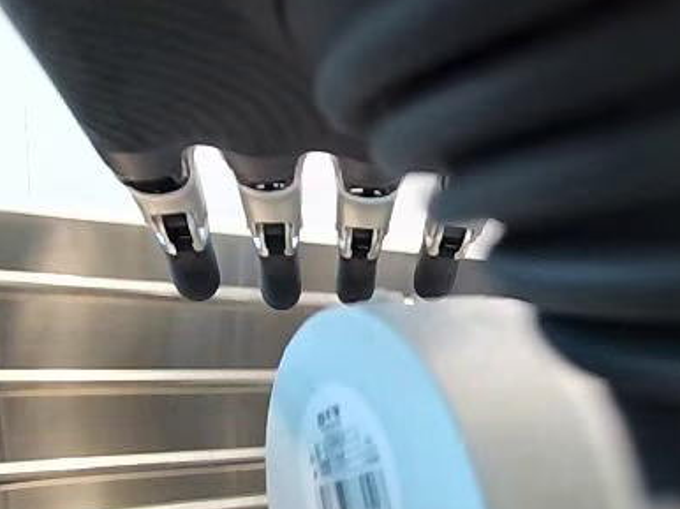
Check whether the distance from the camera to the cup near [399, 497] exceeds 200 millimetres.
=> no
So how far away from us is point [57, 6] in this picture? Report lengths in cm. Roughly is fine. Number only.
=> 7
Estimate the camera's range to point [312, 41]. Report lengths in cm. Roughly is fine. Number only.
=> 7
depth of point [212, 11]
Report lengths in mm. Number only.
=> 71
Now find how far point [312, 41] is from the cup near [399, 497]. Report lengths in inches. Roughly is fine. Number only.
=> 3
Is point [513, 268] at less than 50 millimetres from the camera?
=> no
